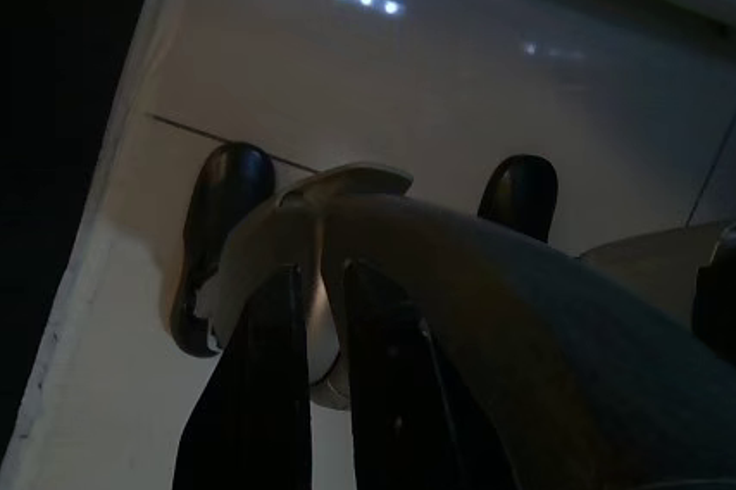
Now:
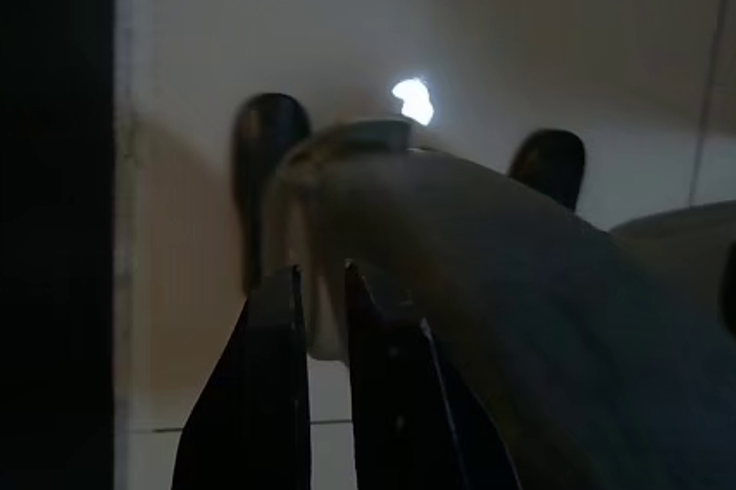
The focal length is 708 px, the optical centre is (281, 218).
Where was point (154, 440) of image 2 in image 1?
out of view
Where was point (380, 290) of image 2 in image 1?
on the gripper
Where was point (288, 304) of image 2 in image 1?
on the gripper
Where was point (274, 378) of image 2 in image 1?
on the gripper
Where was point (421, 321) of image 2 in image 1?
on the gripper
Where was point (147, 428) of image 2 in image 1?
out of view
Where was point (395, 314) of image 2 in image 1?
on the gripper
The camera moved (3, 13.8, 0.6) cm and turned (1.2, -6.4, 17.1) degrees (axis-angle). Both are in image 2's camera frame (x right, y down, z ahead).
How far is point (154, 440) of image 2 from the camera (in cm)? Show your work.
Match in image 1: out of view, so can't triangulate
Depth ≈ 65.5 cm
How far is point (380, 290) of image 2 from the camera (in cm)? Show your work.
Match in image 1: it moves with the camera, so can't triangulate
Depth ≈ 9.2 cm
